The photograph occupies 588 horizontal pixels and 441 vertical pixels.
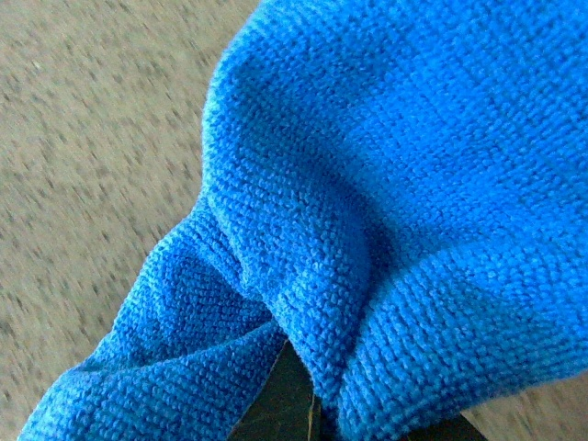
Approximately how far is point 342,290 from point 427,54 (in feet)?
0.166

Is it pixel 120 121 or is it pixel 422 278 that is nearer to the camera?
pixel 422 278

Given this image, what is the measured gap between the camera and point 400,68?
75mm

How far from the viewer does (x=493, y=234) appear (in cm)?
7.2

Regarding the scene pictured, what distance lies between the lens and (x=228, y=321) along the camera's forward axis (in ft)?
0.312

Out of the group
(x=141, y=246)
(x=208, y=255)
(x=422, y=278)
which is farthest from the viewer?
(x=141, y=246)

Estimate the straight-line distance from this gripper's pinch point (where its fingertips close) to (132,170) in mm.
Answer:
87

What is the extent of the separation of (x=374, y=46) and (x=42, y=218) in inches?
5.05

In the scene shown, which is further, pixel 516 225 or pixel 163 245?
pixel 163 245

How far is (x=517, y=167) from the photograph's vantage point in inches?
2.91

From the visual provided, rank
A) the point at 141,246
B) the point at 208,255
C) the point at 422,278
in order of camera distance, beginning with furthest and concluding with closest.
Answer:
the point at 141,246, the point at 208,255, the point at 422,278

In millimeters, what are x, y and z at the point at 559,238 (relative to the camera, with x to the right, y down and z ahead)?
(48, 2, 66)

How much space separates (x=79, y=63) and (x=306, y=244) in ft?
0.449

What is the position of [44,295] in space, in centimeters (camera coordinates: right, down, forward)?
(-8.7, 2.5, 12.7)

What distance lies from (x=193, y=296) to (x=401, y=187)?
59 mm

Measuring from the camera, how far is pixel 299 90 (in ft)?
0.245

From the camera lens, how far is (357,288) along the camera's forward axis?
0.225ft

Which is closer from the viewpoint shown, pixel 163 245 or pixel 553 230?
pixel 553 230

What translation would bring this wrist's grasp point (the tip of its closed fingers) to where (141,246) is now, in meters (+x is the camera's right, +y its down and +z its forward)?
(-0.061, -0.015, 0.027)

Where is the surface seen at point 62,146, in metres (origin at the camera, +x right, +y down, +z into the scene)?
(-0.089, -0.030, 0.139)

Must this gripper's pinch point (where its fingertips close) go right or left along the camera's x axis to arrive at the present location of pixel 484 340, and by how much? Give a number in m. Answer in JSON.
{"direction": "right", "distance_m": 0.023}

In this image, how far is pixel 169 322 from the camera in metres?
0.095

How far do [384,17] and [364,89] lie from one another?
0.045 ft

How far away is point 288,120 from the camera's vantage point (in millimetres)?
76

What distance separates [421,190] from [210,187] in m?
0.044

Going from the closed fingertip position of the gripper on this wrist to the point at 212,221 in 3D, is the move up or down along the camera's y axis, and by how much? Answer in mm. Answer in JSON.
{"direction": "up", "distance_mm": 23}

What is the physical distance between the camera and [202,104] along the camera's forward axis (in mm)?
138
